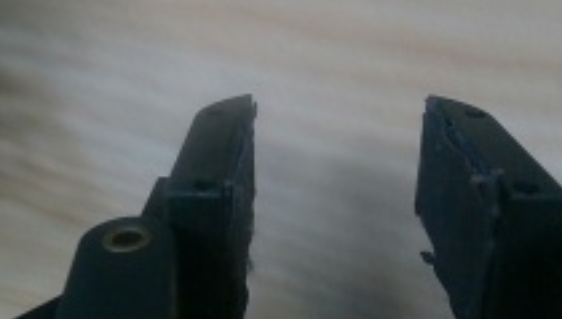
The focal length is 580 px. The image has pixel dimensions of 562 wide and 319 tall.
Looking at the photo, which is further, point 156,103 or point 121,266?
point 156,103

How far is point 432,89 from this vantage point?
151 millimetres

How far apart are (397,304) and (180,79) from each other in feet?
0.261

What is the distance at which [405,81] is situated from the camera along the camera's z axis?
0.498 ft

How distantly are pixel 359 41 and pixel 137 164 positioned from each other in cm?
6.7

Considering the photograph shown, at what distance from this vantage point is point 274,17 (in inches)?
6.47

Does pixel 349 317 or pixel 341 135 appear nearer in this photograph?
pixel 349 317

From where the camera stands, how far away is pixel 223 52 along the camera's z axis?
0.160m

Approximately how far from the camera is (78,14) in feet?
0.558

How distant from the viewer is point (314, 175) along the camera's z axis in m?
0.143

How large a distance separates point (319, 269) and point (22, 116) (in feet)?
0.290

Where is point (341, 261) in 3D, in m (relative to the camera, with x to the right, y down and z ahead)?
(0.013, 0.022, 0.132)

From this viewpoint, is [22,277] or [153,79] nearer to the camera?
[22,277]

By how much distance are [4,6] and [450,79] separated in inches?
5.27

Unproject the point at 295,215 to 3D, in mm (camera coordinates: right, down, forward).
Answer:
(4, 13, 138)

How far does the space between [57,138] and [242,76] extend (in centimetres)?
5.1

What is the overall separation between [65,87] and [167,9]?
37 millimetres

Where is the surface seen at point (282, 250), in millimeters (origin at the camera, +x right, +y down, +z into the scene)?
(0, 21, 135)

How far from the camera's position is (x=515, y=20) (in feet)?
0.532

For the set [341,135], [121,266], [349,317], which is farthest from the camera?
[341,135]

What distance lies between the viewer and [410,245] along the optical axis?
0.133m

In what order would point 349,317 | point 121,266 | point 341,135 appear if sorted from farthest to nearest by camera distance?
point 341,135, point 349,317, point 121,266

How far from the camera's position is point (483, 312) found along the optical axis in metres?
0.075
